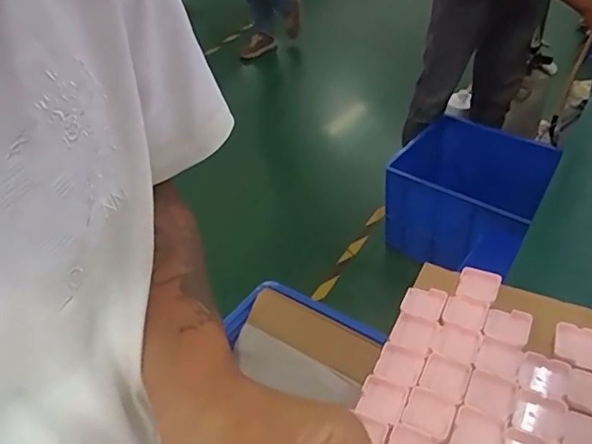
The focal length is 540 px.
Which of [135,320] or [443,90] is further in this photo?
[443,90]

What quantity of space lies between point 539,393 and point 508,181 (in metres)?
1.429

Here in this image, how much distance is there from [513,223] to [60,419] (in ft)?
5.009

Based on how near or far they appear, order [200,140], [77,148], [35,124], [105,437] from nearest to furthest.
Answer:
1. [35,124]
2. [77,148]
3. [105,437]
4. [200,140]

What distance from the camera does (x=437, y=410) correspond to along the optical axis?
713 mm

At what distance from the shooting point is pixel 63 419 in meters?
0.288

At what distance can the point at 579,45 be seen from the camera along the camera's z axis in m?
2.152

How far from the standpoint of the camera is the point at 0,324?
245mm

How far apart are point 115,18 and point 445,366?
64.6cm

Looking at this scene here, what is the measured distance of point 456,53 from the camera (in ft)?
5.831

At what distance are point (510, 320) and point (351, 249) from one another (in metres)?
1.289

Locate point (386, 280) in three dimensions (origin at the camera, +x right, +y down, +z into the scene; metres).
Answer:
(0.342, 0.219, 2.037)

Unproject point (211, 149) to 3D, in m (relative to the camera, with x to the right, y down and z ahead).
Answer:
(-0.066, -0.057, 0.425)

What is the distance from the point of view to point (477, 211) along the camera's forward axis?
5.519 feet

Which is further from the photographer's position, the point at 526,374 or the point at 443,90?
the point at 443,90

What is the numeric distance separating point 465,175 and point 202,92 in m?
1.905

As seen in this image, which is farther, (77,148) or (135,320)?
(135,320)

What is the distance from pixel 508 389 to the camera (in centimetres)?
72.1

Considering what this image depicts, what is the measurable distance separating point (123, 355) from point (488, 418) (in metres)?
0.520

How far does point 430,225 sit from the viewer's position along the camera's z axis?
1822 mm

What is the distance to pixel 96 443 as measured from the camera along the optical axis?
311 millimetres

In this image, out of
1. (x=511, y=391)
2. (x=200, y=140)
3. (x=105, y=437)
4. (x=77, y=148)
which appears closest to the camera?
(x=77, y=148)

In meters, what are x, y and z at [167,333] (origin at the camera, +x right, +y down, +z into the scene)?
(-0.077, 0.067, 0.330)
